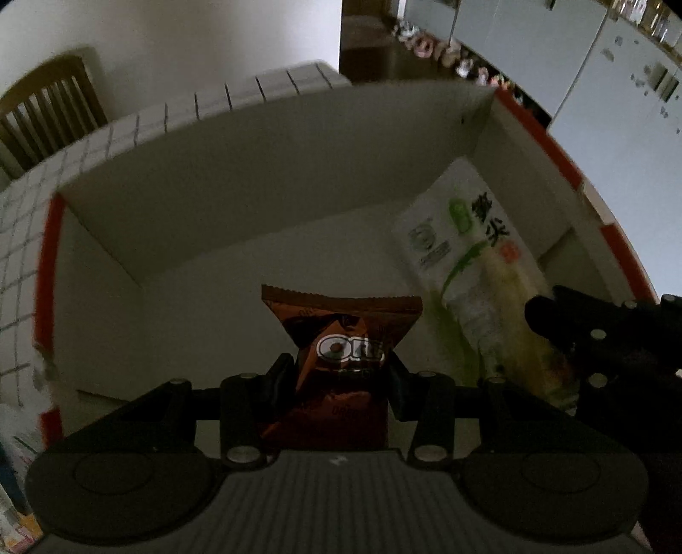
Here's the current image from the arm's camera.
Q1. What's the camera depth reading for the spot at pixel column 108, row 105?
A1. Around 27.5 inches

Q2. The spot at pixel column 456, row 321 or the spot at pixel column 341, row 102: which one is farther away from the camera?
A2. The spot at pixel column 456, row 321

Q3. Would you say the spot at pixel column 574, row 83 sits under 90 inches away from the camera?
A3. Yes

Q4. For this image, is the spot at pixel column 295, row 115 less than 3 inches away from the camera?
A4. No

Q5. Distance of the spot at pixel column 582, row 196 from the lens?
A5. Around 5.2 inches

